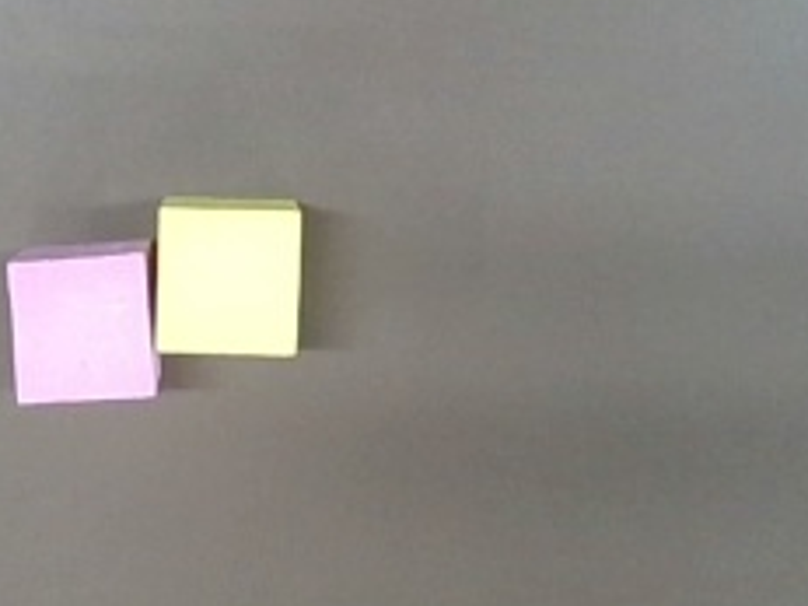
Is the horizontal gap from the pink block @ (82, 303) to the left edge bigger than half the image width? no
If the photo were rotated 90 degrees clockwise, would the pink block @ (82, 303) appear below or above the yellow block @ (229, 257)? above
